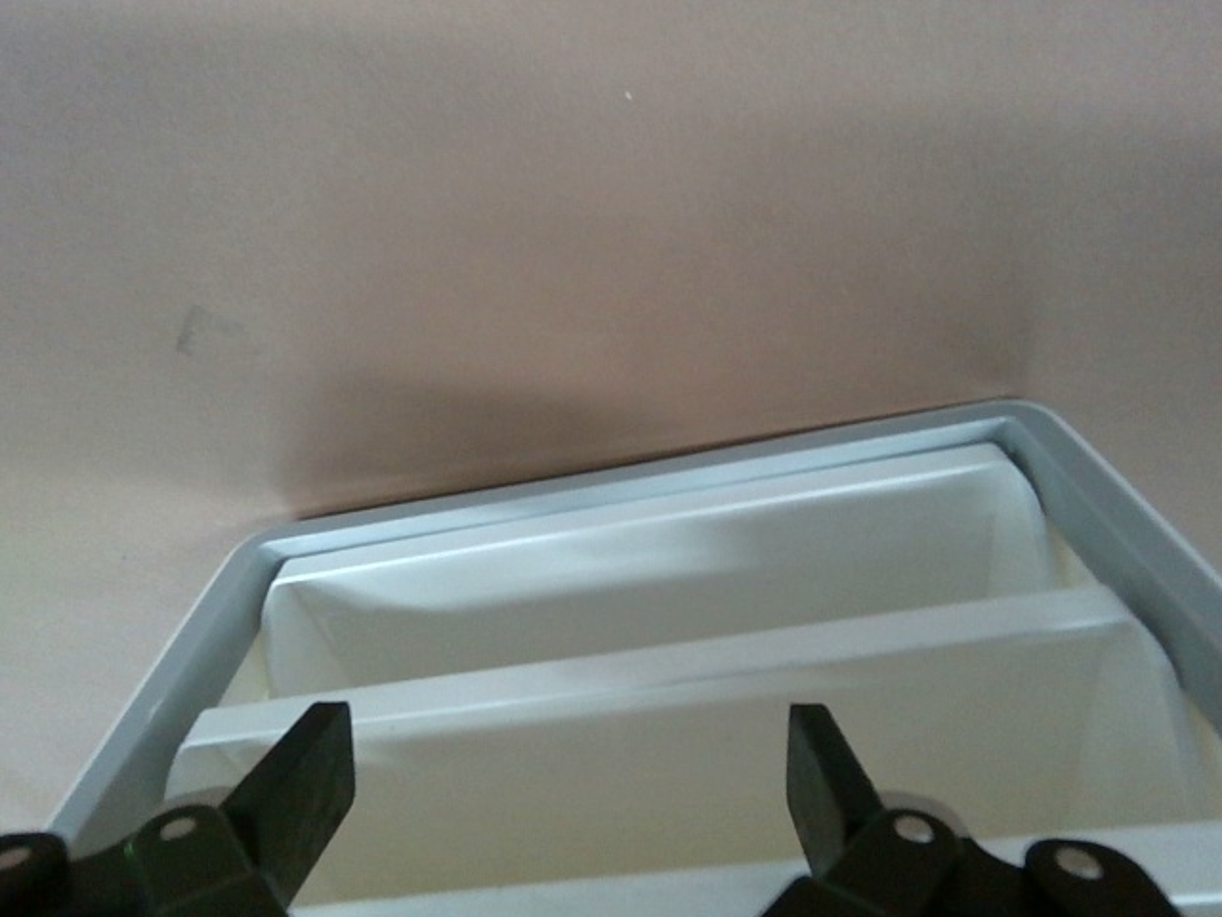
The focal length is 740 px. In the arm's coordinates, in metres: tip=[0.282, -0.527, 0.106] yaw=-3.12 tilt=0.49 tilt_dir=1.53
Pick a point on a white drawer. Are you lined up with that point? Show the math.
White drawer: pixel (650, 574)
Spot straight below the gripper: (594, 479)
Offset right in the image ≈ 0.019 m
Offset up in the image ≈ -0.031 m
Image right, in the arm's axes = (cos(yaw), sin(yaw)) = (cos(-3.12), sin(-3.12)) = (-1.000, -0.022)
Image up, in the arm's axes = (-sin(yaw), cos(yaw)) = (0.022, -1.000)
Move = offset right × image right + offset up × image up = 0.019 × (-1.000, -0.022) + (-0.031) × (0.022, -1.000) = (-0.020, 0.031) m
New position = tip + move = (0.282, -0.527) + (-0.020, 0.031) = (0.262, -0.496) m
Distance to move = √((-0.020)² + 0.031²) = 0.037 m
Lined up (within 0.02 m)? 0.037 ≥ 0.02, so no
